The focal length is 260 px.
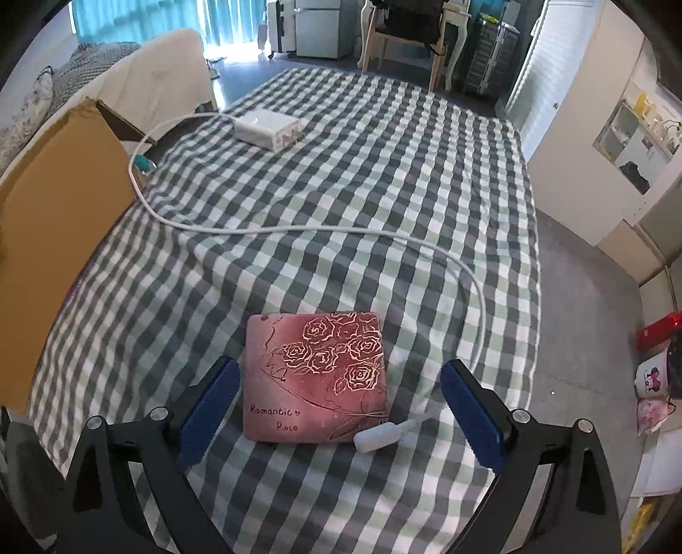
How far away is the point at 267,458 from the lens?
0.101 meters

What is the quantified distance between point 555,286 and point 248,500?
1.078 meters

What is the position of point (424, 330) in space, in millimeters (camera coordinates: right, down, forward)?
(45, 24, 136)

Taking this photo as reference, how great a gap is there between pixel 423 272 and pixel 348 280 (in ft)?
0.151

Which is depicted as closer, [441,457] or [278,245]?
[441,457]

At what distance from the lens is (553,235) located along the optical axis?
33.62 inches

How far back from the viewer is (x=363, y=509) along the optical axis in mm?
90

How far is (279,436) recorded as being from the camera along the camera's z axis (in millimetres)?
105

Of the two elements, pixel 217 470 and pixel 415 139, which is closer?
pixel 217 470

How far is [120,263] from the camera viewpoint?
0.148 meters

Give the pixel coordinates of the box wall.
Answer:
(56, 239)

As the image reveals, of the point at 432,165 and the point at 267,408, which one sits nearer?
the point at 267,408

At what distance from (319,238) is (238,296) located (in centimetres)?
6.0

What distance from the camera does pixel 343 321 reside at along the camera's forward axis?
13.1 cm

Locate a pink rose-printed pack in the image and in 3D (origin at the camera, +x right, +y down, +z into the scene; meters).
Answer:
(318,377), at (-0.011, 0.043, 0.118)

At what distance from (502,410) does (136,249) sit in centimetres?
23.5

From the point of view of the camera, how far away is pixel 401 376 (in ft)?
0.413

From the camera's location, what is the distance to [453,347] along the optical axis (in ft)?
0.433

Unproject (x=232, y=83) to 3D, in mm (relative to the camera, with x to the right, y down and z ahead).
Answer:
(-805, -1507, 1395)
